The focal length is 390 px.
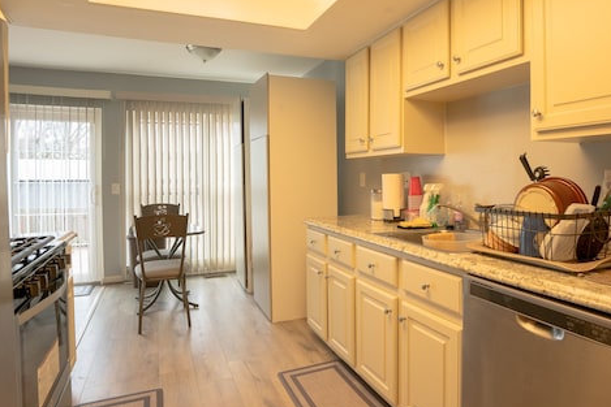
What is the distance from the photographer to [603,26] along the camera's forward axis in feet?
3.98

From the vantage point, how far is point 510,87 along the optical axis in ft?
6.40

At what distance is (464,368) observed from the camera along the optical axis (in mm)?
1444

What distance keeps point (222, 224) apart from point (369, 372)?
10.9 feet

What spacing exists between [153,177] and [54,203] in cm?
106

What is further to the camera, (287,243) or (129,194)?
(129,194)

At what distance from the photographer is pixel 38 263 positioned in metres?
1.55

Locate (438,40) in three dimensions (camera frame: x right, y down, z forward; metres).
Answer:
(0.70, -0.86, 2.00)

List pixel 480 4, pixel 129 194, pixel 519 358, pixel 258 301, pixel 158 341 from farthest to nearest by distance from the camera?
1. pixel 129 194
2. pixel 258 301
3. pixel 158 341
4. pixel 480 4
5. pixel 519 358

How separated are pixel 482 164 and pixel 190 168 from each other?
144 inches

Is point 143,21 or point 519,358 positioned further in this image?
point 143,21

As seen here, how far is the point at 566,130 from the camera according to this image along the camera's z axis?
138 centimetres

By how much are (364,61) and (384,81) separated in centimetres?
35

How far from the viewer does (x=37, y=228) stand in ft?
14.7

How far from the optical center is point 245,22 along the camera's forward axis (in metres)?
2.44

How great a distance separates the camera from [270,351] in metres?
2.83

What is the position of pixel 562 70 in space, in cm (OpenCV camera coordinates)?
(94, -49, 136)

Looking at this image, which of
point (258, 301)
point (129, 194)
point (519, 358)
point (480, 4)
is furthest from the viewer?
point (129, 194)

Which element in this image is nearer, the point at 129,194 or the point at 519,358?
the point at 519,358

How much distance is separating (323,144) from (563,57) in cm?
219

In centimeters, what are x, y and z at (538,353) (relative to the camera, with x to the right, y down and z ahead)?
(68, 44, 115)

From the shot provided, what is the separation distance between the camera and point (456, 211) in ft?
7.54

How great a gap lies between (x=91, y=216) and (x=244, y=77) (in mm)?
2428
